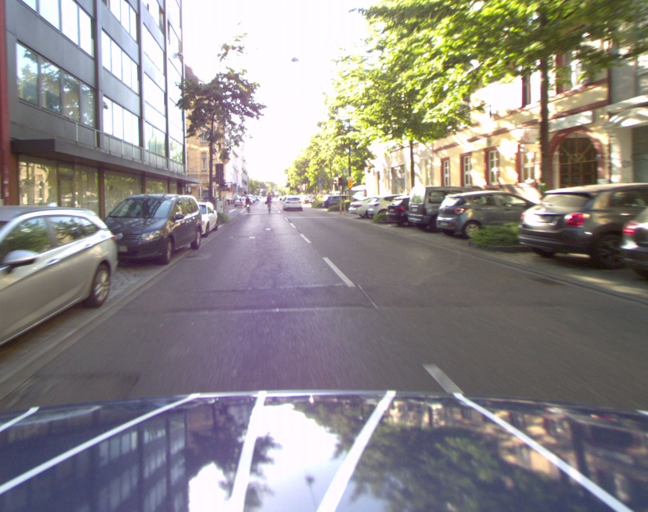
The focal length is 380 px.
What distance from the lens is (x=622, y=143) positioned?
575 inches

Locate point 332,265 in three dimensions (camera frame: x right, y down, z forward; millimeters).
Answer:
(111, 176, 9395)

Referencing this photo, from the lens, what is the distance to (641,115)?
13.4 meters

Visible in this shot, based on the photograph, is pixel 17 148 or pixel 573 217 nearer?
pixel 573 217

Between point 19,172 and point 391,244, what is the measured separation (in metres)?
12.1

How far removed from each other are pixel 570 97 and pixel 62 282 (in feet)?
62.4

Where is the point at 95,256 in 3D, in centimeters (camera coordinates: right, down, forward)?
(-337, 2, 517)

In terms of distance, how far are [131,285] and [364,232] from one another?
12.0 m

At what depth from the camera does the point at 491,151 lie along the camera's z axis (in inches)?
871

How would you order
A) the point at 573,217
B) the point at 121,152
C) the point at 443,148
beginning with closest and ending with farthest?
1. the point at 573,217
2. the point at 121,152
3. the point at 443,148

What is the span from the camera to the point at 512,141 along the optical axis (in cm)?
2036

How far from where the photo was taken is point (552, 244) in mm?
8366

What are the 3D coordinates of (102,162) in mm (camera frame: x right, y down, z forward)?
(-8152, -3389, 12522)

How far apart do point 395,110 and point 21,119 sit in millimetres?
14997

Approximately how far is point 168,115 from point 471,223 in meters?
23.0

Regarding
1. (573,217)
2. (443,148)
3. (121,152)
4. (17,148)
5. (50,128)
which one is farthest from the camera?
(443,148)

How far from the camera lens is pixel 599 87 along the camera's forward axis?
15.2 m

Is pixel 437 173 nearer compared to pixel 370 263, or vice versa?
pixel 370 263

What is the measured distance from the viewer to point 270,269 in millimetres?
8835

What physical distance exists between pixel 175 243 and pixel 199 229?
2.71 metres

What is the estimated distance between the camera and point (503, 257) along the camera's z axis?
1042 cm

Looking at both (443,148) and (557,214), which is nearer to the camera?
(557,214)

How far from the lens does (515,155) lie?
20281 mm
